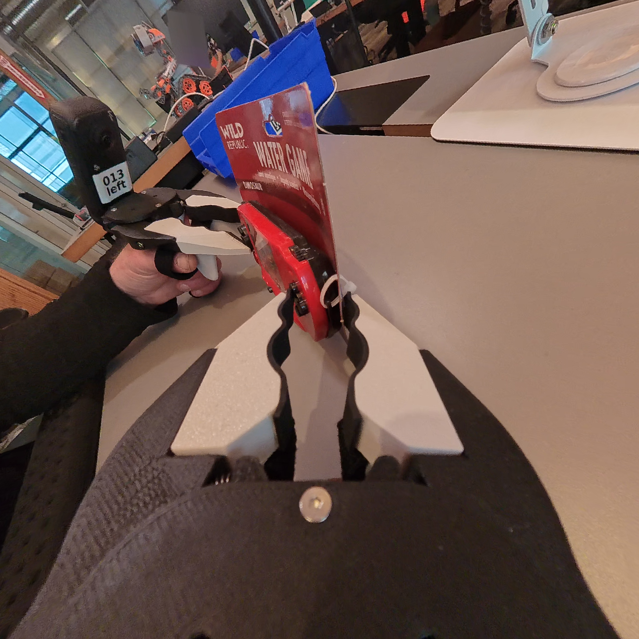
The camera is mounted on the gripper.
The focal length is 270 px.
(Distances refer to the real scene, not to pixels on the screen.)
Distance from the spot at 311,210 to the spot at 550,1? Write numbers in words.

Two thousand eight hundred fifty-four millimetres.

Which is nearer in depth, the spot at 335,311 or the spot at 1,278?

The spot at 335,311.

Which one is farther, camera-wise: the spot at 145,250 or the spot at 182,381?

The spot at 145,250.

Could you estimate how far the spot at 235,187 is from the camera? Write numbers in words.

Five hundred thirty-eight millimetres.

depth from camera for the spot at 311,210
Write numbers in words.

One hundred forty-one millimetres.

